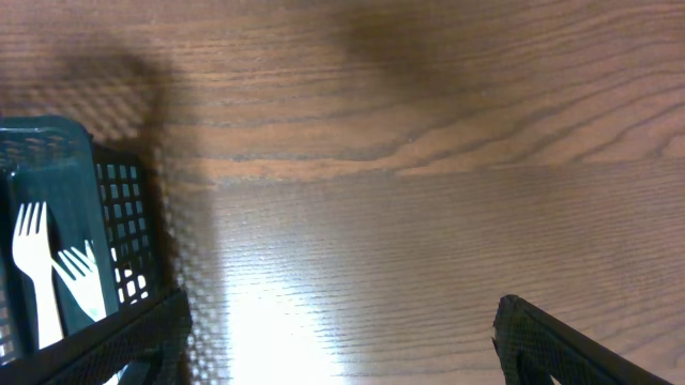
Prompt: whats the distance to the white fork near (32, 255) from the gripper fingers
Response: The separation between the fingertips and the white fork near (32, 255) measures 0.273 m.

